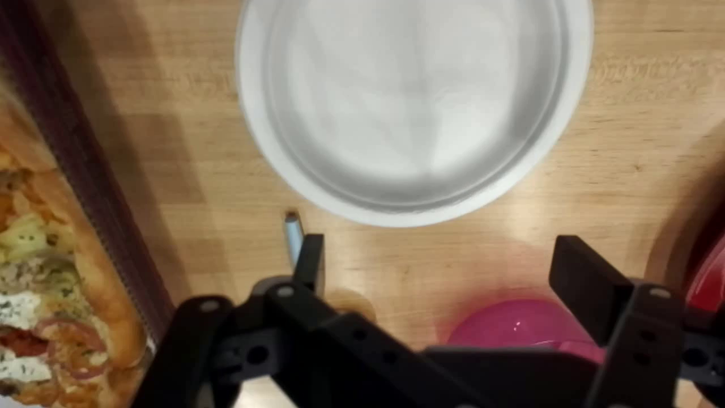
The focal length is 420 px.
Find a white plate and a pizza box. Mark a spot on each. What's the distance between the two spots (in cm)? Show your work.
White plate: pixel (413, 102), depth ≈ 20.8 cm
Pizza box: pixel (85, 148), depth ≈ 19.2 cm
Gap across the image ≈ 15.6 cm
Depth gap = 20.8 - 19.2 = 1.6 cm
Distance = √(gap across the image² + depth gap²) = √(15.6² + 1.6²) = 15.7 cm
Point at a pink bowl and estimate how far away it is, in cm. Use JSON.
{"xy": [510, 325], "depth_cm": 26.7}
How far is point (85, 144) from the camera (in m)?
0.193
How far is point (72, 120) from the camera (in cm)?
18.5
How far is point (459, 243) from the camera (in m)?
0.260
